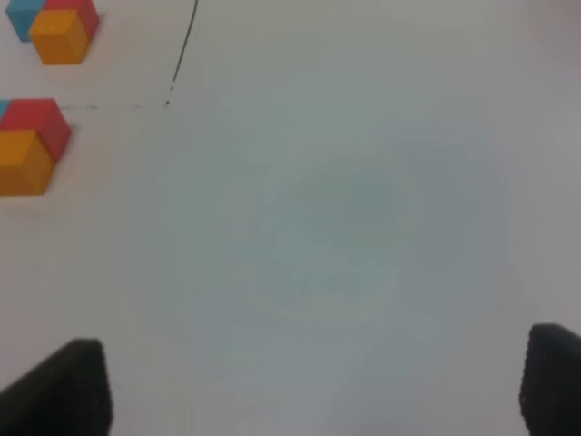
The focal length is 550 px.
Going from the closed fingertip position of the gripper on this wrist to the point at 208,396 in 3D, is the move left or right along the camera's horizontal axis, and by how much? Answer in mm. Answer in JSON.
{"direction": "left", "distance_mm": 56}

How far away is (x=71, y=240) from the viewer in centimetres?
43.0

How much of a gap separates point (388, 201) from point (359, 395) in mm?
165

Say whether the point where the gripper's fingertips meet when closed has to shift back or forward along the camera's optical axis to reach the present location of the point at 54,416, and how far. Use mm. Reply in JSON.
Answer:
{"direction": "back", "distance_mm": 25}

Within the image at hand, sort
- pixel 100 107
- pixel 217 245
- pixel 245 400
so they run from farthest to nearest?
pixel 100 107 → pixel 217 245 → pixel 245 400

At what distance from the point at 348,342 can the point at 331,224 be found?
10.1 cm

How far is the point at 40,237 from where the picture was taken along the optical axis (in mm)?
432

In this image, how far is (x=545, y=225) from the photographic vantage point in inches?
17.18

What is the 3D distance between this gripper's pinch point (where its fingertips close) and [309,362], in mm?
257

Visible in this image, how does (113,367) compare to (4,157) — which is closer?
(113,367)

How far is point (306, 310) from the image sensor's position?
0.392 m

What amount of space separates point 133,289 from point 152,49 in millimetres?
290

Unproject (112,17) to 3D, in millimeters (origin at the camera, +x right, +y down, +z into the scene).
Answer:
(-199, -222, 615)

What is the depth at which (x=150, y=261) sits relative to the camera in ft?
1.374

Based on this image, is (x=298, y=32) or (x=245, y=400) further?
(x=298, y=32)

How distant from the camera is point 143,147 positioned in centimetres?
49.3

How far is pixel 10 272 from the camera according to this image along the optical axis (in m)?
0.413

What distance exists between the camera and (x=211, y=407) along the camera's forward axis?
0.350 meters

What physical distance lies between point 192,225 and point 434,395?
0.218m

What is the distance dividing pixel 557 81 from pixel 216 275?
386 mm

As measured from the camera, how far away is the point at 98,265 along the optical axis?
0.416m

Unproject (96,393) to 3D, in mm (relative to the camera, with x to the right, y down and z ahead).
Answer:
(-39, 35, 112)

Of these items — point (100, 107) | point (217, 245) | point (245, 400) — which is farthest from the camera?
point (100, 107)

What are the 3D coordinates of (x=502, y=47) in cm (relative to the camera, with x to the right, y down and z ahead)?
(21.8, -17.8, 57.9)

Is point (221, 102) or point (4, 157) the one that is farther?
point (221, 102)

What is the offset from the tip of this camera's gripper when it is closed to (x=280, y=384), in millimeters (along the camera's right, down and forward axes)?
(-10, 77, 239)

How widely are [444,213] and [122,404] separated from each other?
0.276 metres
